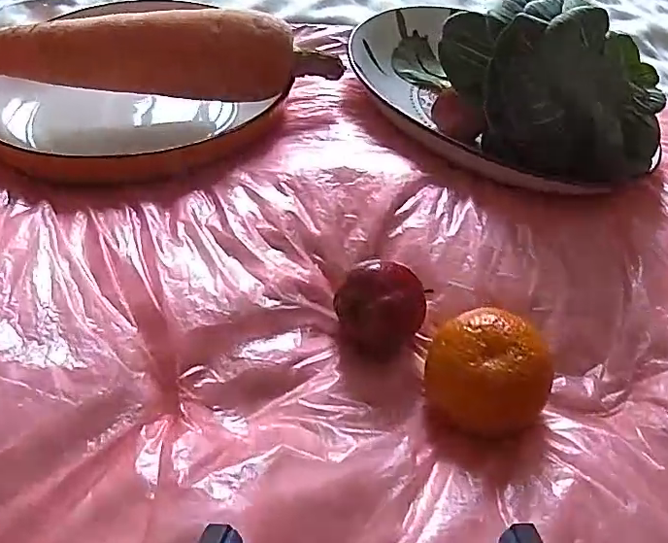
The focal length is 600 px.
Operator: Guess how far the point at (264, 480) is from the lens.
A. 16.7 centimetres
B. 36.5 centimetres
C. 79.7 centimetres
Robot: A
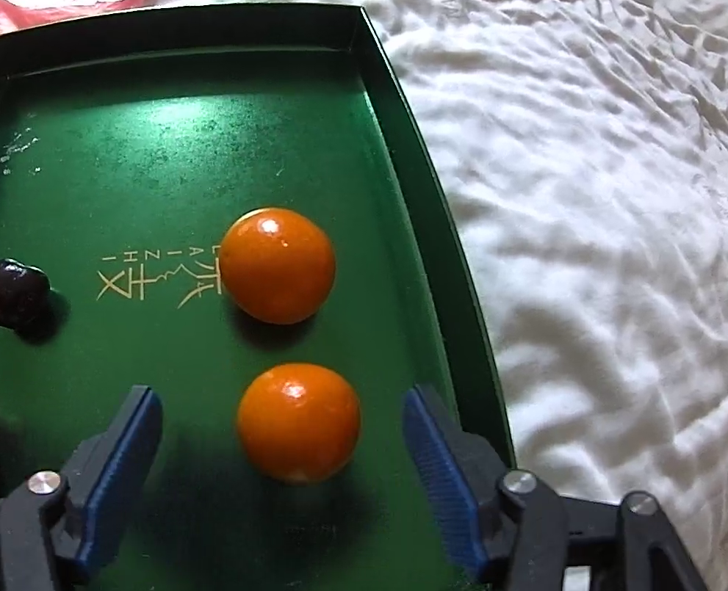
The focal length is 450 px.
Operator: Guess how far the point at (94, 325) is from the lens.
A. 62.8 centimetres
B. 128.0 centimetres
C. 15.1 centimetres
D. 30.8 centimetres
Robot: C
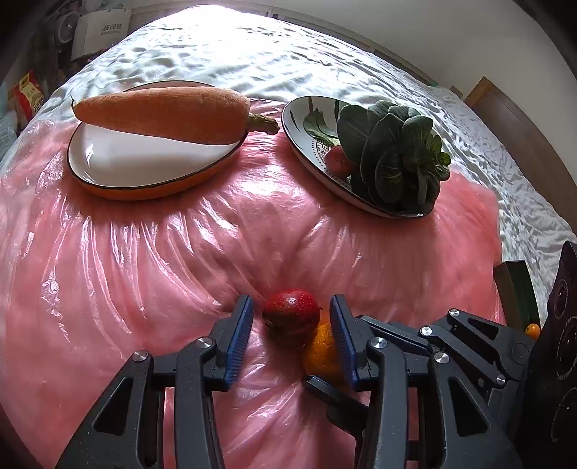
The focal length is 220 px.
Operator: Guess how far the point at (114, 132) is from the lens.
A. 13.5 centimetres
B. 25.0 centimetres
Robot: A
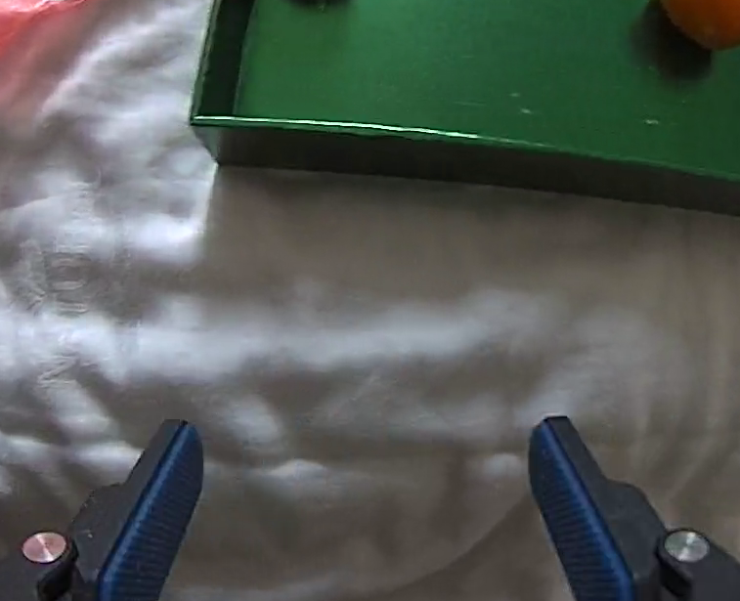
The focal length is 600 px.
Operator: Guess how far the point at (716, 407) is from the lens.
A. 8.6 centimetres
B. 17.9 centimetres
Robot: B
